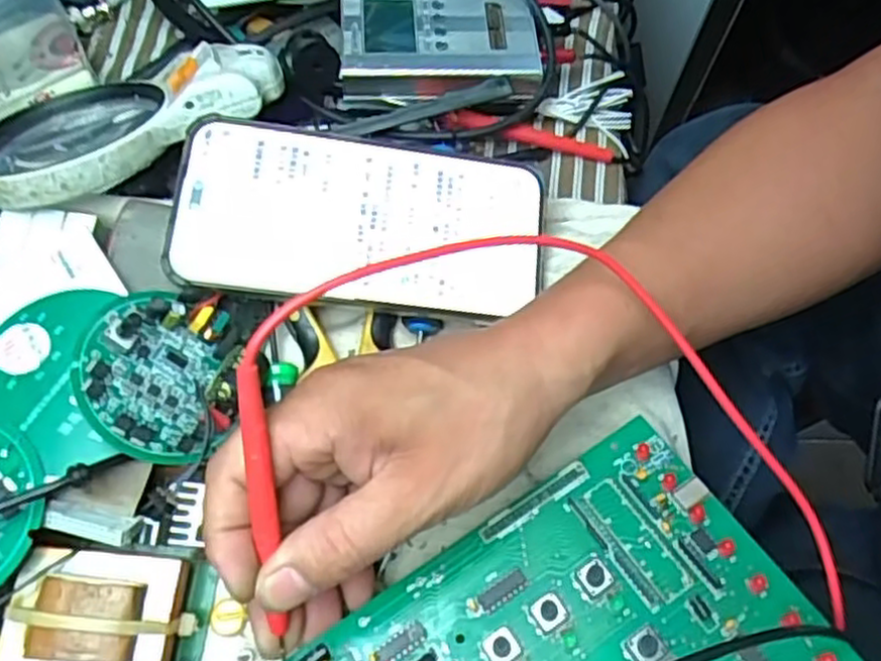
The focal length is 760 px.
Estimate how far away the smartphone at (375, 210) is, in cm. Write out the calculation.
Opposite edges: (173, 198), (539, 250)
True size parallel to the image plane: about 16.6 cm
Size in pixels = sqrt((539 - 173)^2 + (250 - 198)^2) = 370 px
Depth = focal length * true size / size in pixels = 760 * 16.6 / 370 = 34.1 cm
